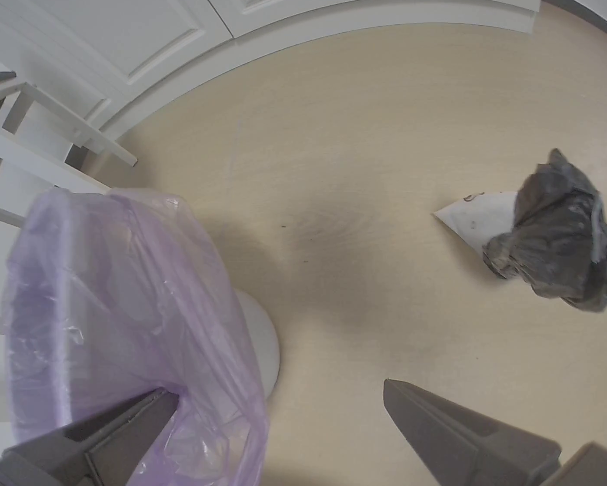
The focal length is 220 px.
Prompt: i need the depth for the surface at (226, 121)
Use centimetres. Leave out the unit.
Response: 45.5

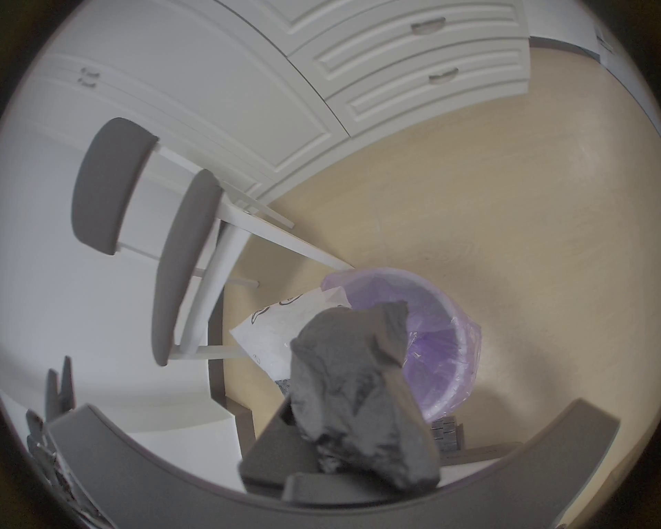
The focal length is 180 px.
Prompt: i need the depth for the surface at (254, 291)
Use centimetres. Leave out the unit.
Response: 82.3

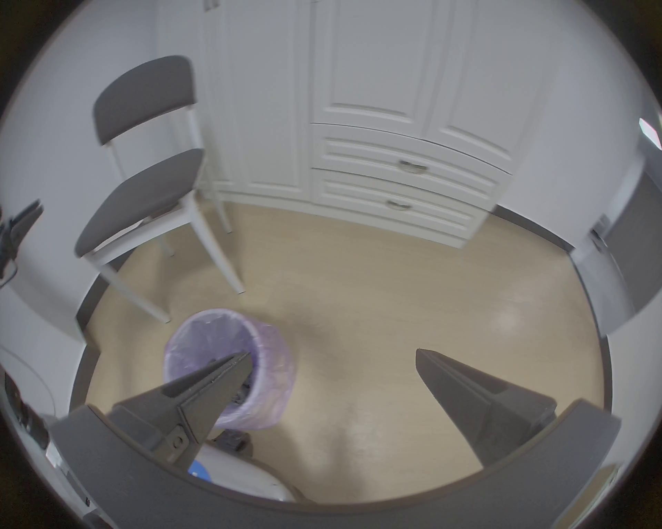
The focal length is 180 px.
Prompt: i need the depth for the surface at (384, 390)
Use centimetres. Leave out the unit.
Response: 45.2

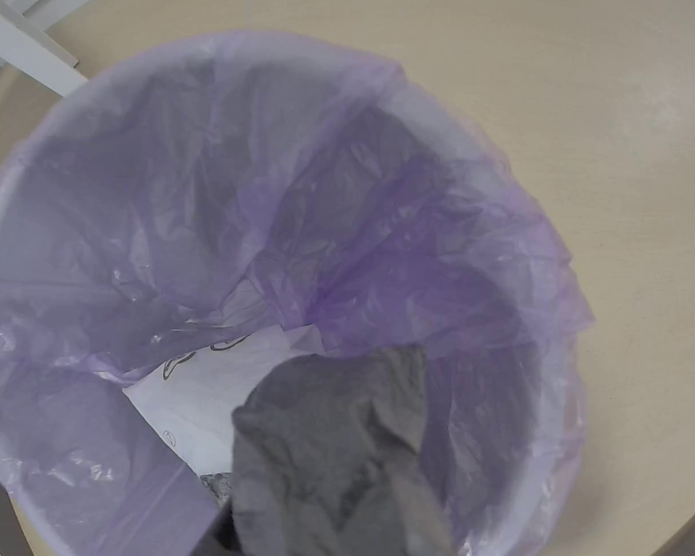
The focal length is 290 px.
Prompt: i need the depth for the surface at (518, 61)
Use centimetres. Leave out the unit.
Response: 31.3

